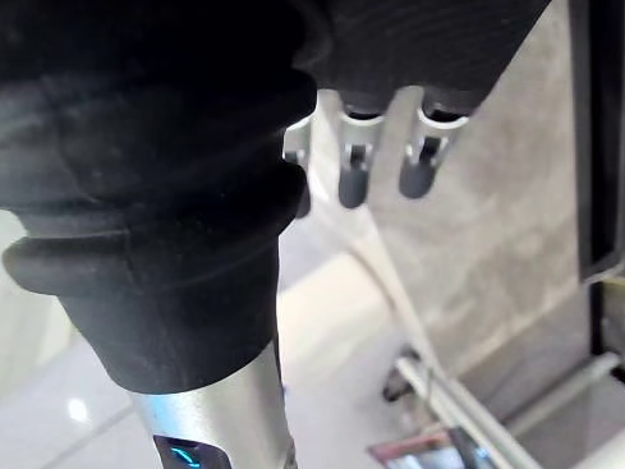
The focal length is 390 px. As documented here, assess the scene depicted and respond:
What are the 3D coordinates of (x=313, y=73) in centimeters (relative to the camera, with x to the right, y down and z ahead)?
(0.1, -3.2, 7.8)

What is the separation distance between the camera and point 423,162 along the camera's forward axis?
14.7cm

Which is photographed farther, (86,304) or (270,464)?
(270,464)

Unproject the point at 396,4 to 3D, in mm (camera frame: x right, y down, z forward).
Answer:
(14, -38, 65)

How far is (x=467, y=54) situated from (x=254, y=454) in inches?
3.84

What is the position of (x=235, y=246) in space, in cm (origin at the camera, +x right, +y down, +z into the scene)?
(-1.2, 0.2, 6.2)

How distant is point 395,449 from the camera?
0.93m

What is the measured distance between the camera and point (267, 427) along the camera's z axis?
0.288ft

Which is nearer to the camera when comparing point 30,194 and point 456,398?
point 30,194

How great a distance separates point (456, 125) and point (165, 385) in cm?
11.1

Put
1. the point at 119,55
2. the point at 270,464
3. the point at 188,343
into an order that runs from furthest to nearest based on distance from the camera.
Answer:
the point at 270,464 → the point at 188,343 → the point at 119,55

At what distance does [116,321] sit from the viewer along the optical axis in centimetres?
6.4

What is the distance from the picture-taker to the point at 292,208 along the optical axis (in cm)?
7.2

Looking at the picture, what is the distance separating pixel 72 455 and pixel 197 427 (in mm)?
1014

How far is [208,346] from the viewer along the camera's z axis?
70mm

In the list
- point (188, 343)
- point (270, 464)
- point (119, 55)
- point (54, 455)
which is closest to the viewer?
point (119, 55)

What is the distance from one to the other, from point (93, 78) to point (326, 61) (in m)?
0.04

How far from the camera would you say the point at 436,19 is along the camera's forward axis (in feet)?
0.23

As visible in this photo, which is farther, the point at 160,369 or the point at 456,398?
the point at 456,398

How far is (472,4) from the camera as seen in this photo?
0.07 metres

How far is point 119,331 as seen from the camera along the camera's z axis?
65 millimetres

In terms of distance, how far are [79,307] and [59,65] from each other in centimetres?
3.7
